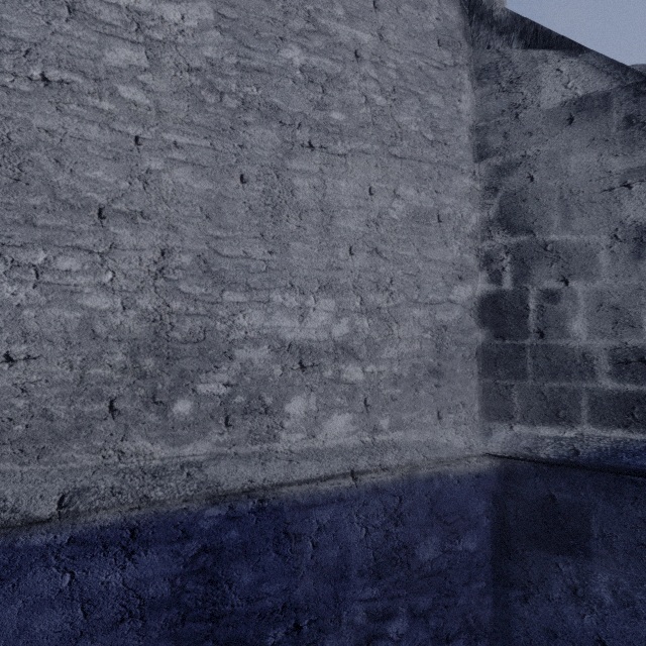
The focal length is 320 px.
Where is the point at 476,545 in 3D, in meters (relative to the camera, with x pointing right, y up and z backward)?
(1.16, -1.67, -2.43)

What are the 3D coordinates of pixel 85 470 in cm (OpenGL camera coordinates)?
(-131, -82, -179)

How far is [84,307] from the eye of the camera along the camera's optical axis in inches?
73.1

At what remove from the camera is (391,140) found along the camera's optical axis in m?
2.64

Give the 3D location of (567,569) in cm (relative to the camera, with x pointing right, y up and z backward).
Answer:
(175, -177, -231)

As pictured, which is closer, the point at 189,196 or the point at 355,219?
the point at 189,196

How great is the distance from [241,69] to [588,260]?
295 cm

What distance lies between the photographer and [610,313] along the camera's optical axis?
2.42 meters

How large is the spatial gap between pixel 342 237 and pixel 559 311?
1814 mm

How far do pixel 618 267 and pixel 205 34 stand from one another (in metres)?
3.41

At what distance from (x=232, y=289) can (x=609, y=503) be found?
9.77 ft

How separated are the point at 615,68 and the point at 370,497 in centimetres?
370

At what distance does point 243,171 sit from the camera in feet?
7.29

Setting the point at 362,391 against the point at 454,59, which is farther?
the point at 454,59

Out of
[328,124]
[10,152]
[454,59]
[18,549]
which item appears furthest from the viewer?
[454,59]

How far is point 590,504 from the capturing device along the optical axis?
2285 millimetres

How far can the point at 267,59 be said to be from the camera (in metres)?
2.35

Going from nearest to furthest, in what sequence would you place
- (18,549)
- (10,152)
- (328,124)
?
(18,549) < (10,152) < (328,124)

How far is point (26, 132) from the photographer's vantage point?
6.02 ft

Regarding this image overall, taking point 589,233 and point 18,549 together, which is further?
point 589,233

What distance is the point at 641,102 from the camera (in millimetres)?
2436

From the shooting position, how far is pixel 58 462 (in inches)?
69.4

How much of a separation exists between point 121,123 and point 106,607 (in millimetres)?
2706
